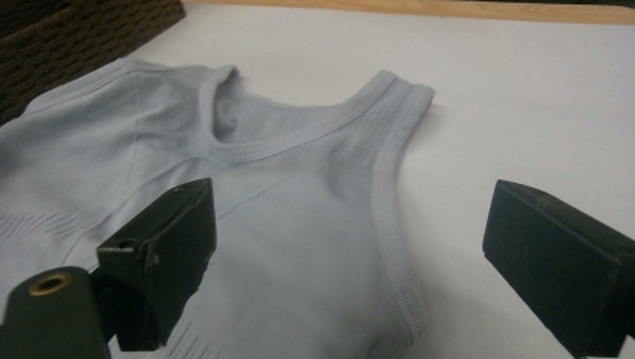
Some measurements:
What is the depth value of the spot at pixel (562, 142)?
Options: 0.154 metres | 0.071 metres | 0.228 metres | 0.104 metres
0.228 metres
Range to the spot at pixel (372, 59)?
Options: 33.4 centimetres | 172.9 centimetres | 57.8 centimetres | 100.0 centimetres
33.4 centimetres
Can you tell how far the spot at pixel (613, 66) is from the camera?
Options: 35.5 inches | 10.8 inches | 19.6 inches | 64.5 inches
10.8 inches
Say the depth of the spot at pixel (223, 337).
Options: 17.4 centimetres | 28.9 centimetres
17.4 centimetres
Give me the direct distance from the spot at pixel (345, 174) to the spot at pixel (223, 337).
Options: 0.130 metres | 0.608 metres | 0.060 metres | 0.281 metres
0.130 metres
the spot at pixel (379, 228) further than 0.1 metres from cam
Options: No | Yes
Yes
